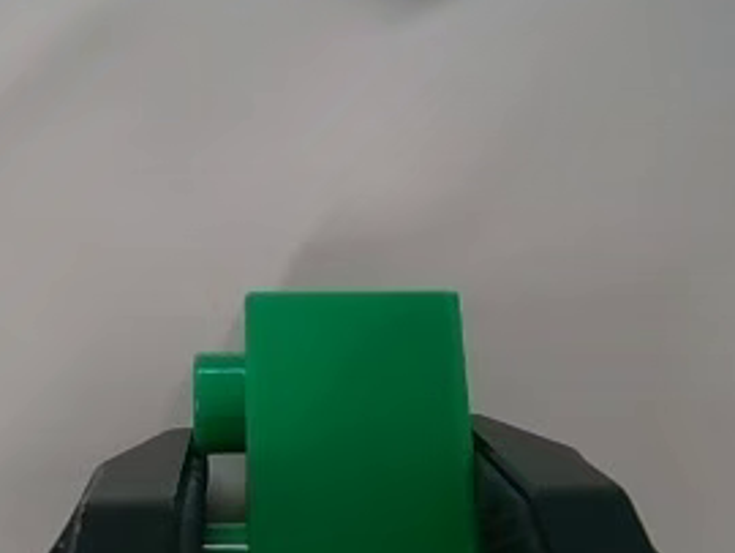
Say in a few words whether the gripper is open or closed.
Closed on an object

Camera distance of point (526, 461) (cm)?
about 8.2 centimetres

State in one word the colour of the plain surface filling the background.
Grey

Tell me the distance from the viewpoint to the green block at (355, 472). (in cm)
about 8.5 centimetres

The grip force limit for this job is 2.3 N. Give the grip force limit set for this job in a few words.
2.3 N

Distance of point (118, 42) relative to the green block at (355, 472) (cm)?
about 7.5 centimetres

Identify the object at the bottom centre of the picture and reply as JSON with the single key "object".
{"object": "green toy brick"}

